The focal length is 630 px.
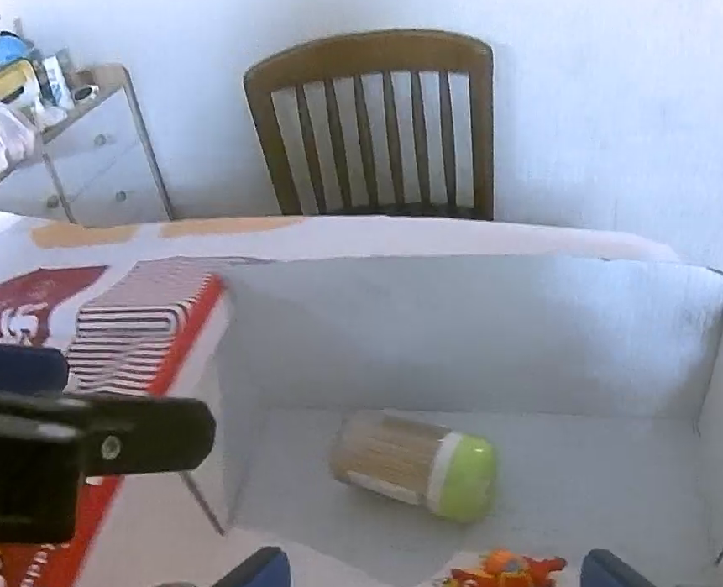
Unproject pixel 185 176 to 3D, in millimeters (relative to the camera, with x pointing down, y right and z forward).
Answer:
(-278, -404, 1391)

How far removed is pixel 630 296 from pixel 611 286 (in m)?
0.011

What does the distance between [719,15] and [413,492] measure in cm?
102.8

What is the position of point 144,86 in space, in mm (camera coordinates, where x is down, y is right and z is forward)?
(-469, -480, 1271)

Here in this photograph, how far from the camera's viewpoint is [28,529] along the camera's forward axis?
9.4cm

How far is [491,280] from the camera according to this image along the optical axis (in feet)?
1.021

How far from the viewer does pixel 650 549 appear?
0.269 metres

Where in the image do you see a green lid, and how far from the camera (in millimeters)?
(468, 480), 283 millimeters

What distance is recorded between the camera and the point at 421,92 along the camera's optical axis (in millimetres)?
1136

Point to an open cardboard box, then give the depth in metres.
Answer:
(468, 337), 0.333 metres

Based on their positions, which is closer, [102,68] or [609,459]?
[609,459]

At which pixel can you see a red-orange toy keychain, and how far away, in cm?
(500,580), 26.0 cm

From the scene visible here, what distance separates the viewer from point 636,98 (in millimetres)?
1037

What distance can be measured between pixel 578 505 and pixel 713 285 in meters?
0.135

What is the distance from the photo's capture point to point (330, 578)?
293 mm

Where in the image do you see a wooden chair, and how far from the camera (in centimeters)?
(375, 125), 119.5 centimeters

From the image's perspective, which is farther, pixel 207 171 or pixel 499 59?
pixel 207 171

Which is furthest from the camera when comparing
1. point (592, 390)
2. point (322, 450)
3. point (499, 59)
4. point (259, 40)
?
point (259, 40)

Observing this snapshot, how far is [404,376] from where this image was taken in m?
0.359

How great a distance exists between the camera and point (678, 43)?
94.7 cm

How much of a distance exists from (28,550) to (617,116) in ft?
3.668
